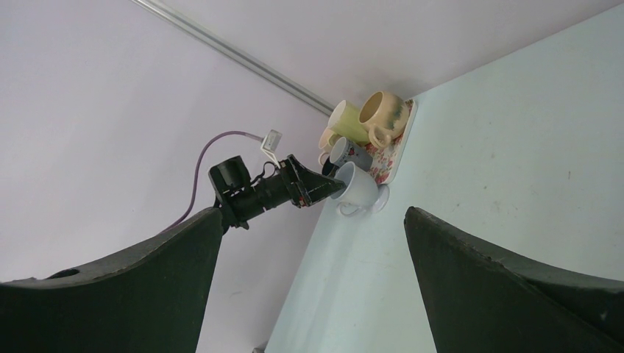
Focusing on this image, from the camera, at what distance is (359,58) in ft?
2.348

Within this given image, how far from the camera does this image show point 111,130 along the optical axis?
78.4cm

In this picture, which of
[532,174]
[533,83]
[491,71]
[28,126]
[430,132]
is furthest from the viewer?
[28,126]

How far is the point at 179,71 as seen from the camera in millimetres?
852

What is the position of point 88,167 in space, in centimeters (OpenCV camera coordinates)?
(-54.8, -2.5, 76.1)

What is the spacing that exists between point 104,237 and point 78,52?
45.7cm

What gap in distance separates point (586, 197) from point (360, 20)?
0.473 metres

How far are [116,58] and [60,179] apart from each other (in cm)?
32.6

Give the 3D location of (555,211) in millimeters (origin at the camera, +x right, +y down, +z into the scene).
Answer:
(264, 37, 343)

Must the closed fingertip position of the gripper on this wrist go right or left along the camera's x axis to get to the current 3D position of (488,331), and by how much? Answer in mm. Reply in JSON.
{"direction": "right", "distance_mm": 45}

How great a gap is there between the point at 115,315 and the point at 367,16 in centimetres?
63.4

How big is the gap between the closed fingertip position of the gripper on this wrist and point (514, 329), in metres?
0.093

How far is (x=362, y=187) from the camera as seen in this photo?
653 millimetres

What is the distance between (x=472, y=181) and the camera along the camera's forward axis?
467 millimetres

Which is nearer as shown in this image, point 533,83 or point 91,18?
point 533,83

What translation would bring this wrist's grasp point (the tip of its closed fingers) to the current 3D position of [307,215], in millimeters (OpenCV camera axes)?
(-22, 97, 818)

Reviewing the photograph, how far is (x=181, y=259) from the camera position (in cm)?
10.3

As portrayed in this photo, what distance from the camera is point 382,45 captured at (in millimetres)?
648

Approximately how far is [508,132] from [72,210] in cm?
91.2

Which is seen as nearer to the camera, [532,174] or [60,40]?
[532,174]

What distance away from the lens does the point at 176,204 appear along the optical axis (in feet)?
2.729

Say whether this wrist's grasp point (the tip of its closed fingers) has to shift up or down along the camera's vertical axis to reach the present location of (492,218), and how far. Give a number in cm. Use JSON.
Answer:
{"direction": "down", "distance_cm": 3.5}

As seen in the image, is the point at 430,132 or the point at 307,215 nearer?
the point at 430,132

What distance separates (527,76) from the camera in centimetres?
46.5

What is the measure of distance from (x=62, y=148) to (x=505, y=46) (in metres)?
0.956

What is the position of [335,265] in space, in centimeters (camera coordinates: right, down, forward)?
(4.6, 19.6, 70.6)

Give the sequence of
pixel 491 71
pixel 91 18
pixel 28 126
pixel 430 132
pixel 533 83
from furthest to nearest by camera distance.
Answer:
pixel 91 18 > pixel 28 126 > pixel 430 132 > pixel 491 71 > pixel 533 83
